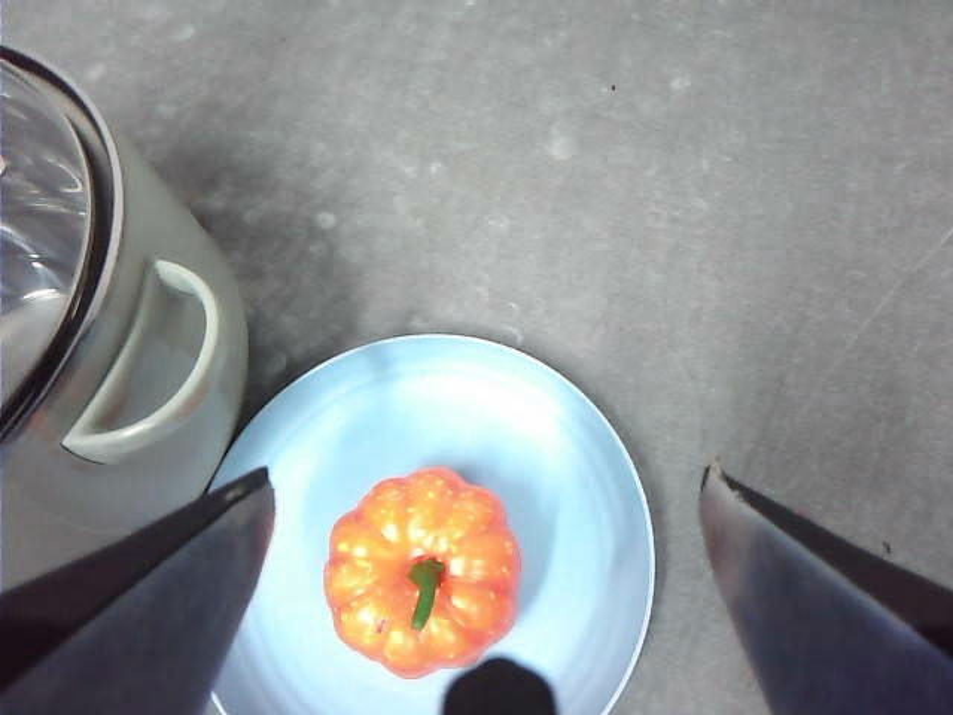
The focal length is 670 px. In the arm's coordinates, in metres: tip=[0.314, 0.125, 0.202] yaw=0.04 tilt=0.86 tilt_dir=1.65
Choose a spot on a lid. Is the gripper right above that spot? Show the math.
Lid: at (45, 170)
Spot straight below the gripper: (499, 593)
Offset right in the picture ≈ -0.197 m
Offset up in the picture ≈ 0.167 m
Picture right, in the arm's axes = (cos(yaw), sin(yaw)) = (cos(0.04), sin(0.04)) = (0.999, 0.040)
Picture up, in the arm's axes = (-sin(yaw), cos(yaw)) = (-0.040, 0.999)
Move = offset right × picture right + offset up × picture up = -0.197 × (0.999, 0.040) + 0.167 × (-0.040, 0.999) = (-0.203, 0.159) m
New position = tip + move = (0.314, 0.125) + (-0.203, 0.159) = (0.111, 0.284) m
Length of the move = √((-0.203)² + 0.159²) = 0.258 m
Lined up (within 0.02 m)? 0.258 ≥ 0.02, so no
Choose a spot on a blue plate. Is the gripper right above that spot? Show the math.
Blue plate: at (398, 405)
Spot straight below the gripper: (499, 593)
Offset right in the picture ≈ -0.052 m
Offset up in the picture ≈ 0.094 m
Picture right, in the arm's axes = (cos(yaw), sin(yaw)) = (cos(0.04), sin(0.04)) = (0.999, 0.040)
Picture up, in the arm's axes = (-sin(yaw), cos(yaw)) = (-0.040, 0.999)
Move = offset right × picture right + offset up × picture up = -0.052 × (0.999, 0.040) + 0.094 × (-0.040, 0.999) = (-0.056, 0.092) m
New position = tip + move = (0.314, 0.125) + (-0.056, 0.092) = (0.258, 0.217) m
Length of the move = √((-0.056)² + 0.092²) = 0.108 m
Lined up (within 0.02 m)? 0.108 ≥ 0.02, so no
